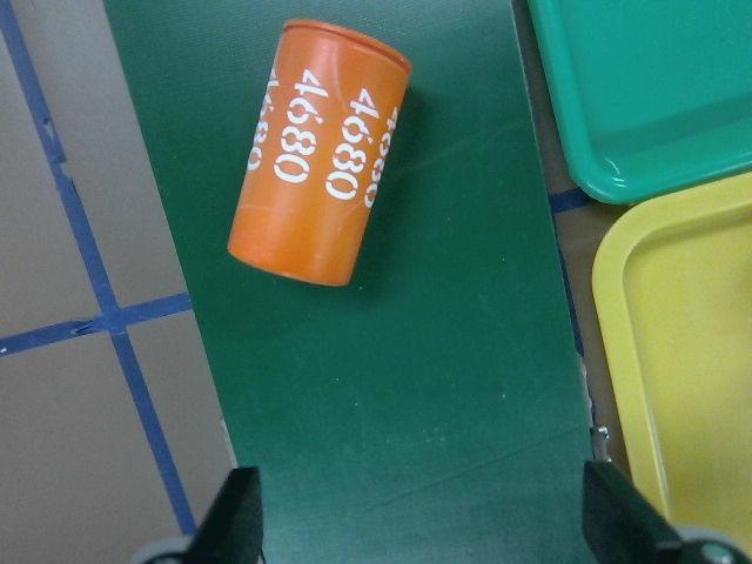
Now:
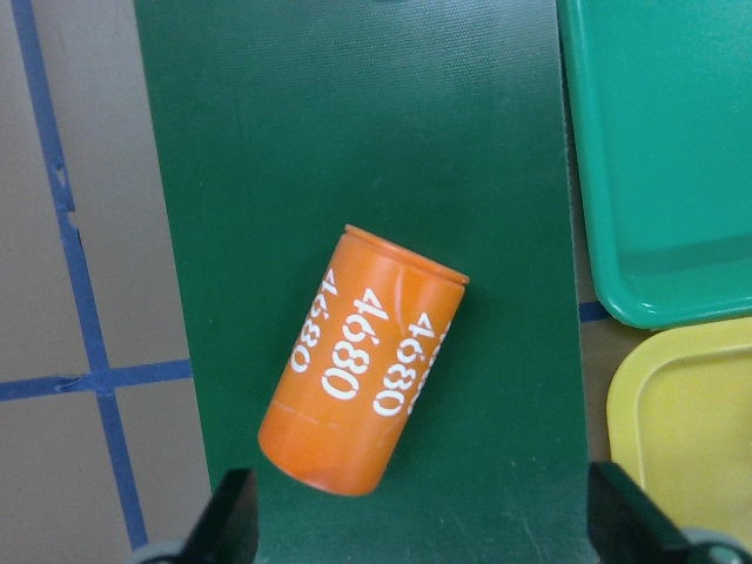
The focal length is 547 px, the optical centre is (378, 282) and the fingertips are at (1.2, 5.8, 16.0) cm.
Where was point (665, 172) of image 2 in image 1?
[629, 47]
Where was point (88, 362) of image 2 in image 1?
[98, 304]
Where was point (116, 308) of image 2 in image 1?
[117, 249]
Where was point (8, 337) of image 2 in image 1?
[22, 290]
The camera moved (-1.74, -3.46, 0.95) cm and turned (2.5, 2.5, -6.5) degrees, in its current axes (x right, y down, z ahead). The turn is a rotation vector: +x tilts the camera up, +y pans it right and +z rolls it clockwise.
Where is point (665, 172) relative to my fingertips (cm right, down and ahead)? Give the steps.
Same point in image 1: (629, 47)
Lens distortion: small
Corrected for the turn = (629, 47) rotated by (-2.5, -2.5, 6.5) degrees = (619, 106)
Shift in y = 106 − 172 = -66 px
Pixels from centre = 106 − 282 = -176 px
Depth = (focal length × move down − pixels from centre × move ahead) ÷ shift = (547 × (-3.46) − (-176) × 0.95) ÷ (-66) = (-1892.62 − (-167.2)) ÷ (-66) = -1725.42 ÷ (-66) = 26.1 cm
Right of the camera = (x − centre x) × depth ÷ focal length = (665 − 378) × 26.1 ÷ 547 = 13.7 cm
Down from the camera = (y − centre y) × depth ÷ focal length = (172 − 282) × 26.1 ÷ 547 = -5.2 cm
Offset = (right, down, depth) − fingertips = (13.7, -5.2, 26.1) − (1.2, 5.8, 16.0) = (12.5, -11.0, 10.1) cm
If I closed now, would that point be between the fingertips? no
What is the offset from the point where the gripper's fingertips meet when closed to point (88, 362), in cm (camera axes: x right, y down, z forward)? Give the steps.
Same point in image 1: (98, 304)
Lens distortion: small
Corrected for the turn = (98, 304) rotated by (-2.5, -2.5, 6.5) degrees = (65, 295)
Shift in y = 295 − 362 = -67 px
Pixels from centre = 295 − 282 = 13 px
Depth = (focal length × move down − pixels from centre × move ahead) ÷ shift = (547 × (-3.46) − 13 × 0.95) ÷ (-67) = (-1892.62 − 12.35) ÷ (-67) = -1904.97 ÷ (-67) = 28.4 cm
Right of the camera = (x − centre x) × depth ÷ focal length = (88 − 378) × 28.4 ÷ 547 = -15.1 cm
Down from the camera = (y − centre y) × depth ÷ focal length = (362 − 282) × 28.4 ÷ 547 = 4.2 cm
Offset = (right, down, depth) − fingertips = (-15.1, 4.2, 28.4) − (1.2, 5.8, 16.0) = (-16.3, -1.6, 12.4) cm
If I closed now, would that point be between the fingertips? no
